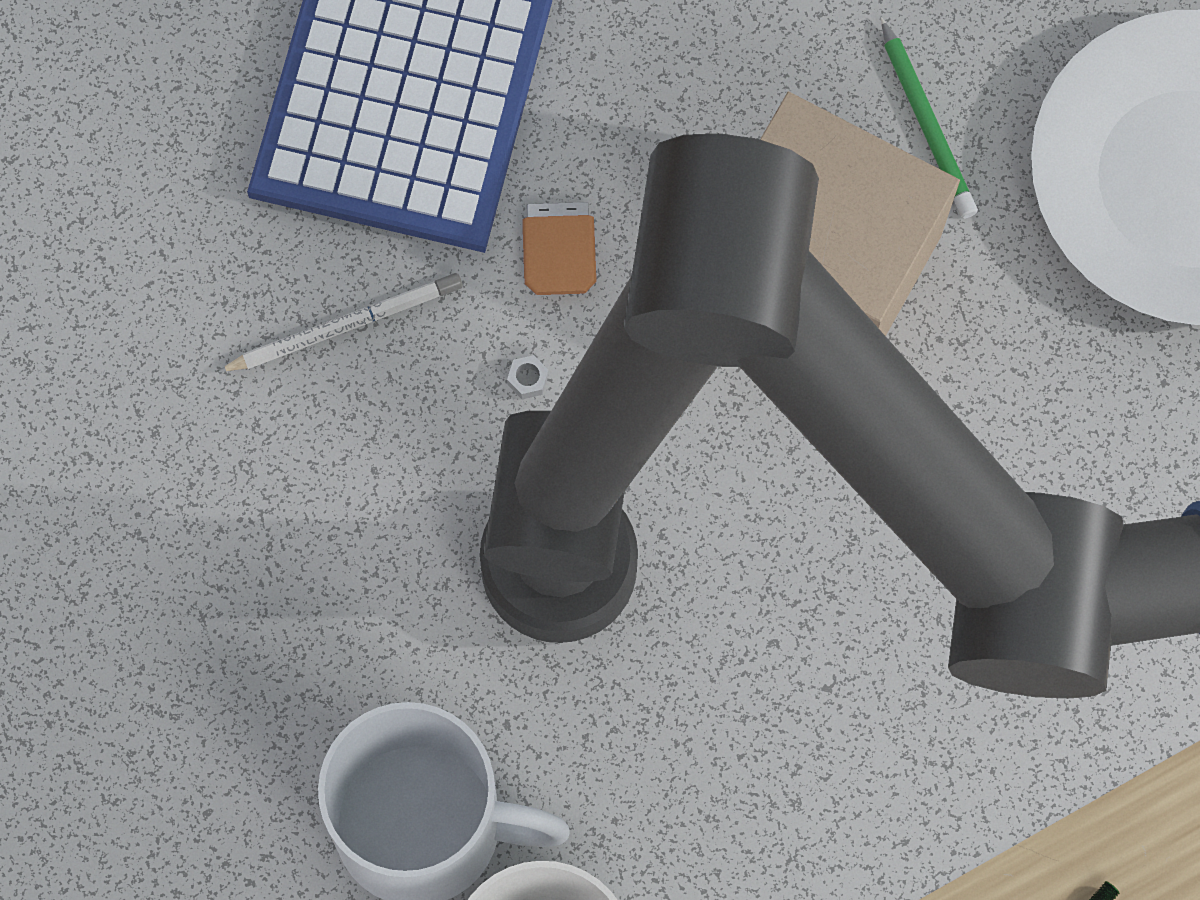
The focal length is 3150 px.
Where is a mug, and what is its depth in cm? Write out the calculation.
Location: (420, 804)
Edges: (358, 882), (486, 752)
Size in pixels = √((486 − 358)² + (882 − 752)²) = 182 px
Real size ≈ 9.2 cm
Distance = focal length × real size / size in pixels = 3150 × 9.2 / 182 = 159.2 cm
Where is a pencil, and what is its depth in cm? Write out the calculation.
Location: (346, 323)
Edges: (219, 370), (460, 279)
Size in pixels = √((460 − 219)² + (370 − 279)²) = 258 px
Real size ≈ 13.5 cm
Distance = focal length × real size / size in pixels = 3150 × 13.5 / 258 = 164.8 cm
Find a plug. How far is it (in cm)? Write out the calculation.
Location: (559, 248)
Edges: (557, 203), (560, 293)
Size in pixels = √((560 − 557)² + (293 − 203)²) = 90 px
Real size ≈ 5.0 cm
Distance = focal length × real size / size in pixels = 3150 × 5.0 / 90 = 175.0 cm
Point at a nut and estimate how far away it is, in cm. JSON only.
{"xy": [521, 366], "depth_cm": 165.1}
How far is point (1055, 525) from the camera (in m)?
1.201
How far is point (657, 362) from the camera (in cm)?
119.3
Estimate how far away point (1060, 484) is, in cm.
164.4
